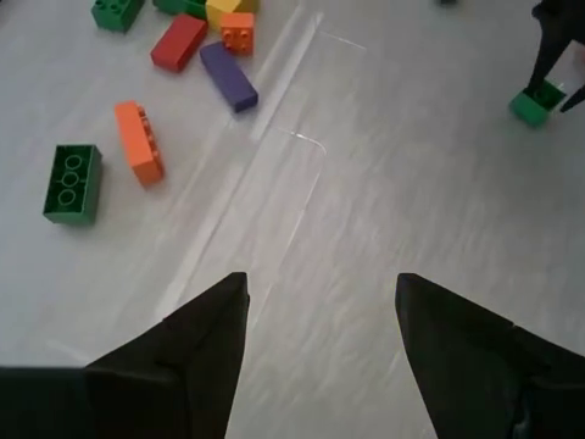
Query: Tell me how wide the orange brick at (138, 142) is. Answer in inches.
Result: ~1.0 in
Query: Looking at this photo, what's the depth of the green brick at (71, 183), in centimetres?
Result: ~32.3 cm
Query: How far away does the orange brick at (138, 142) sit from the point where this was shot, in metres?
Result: ~0.319 m
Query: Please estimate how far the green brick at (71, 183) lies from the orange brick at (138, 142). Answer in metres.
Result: ~0.066 m
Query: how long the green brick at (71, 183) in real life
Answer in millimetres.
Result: ~68 mm
